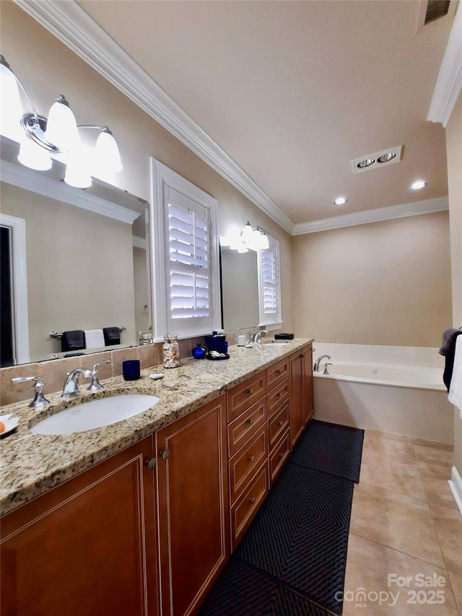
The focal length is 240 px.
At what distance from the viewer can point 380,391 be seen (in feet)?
8.14

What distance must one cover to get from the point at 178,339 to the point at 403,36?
203 cm

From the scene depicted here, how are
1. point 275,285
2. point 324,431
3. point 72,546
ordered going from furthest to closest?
1. point 275,285
2. point 324,431
3. point 72,546

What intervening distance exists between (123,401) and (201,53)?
176 cm

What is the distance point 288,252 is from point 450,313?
7.24ft

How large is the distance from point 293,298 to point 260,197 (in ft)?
5.75

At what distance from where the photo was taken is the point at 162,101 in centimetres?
150

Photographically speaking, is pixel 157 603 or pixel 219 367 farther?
pixel 219 367

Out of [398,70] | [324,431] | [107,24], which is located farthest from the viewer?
[324,431]

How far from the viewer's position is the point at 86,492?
1.92 ft

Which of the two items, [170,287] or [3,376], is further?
[170,287]

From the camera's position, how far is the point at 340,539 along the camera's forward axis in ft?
4.38

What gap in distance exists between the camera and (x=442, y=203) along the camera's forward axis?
119 inches

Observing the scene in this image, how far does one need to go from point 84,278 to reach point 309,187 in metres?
2.50

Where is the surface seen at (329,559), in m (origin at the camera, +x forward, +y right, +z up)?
(1.23, 0.50, -1.27)

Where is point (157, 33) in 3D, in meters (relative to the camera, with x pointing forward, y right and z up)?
(1.17, -0.35, 1.31)

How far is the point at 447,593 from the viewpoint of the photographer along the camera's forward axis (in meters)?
1.08

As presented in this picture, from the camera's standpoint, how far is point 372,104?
5.29 feet

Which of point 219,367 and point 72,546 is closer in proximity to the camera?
point 72,546

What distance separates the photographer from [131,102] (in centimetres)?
141

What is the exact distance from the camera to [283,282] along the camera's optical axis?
141 inches

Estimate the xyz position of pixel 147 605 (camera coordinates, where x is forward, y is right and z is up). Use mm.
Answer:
(722, -247, -880)

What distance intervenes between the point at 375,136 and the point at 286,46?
1.08m
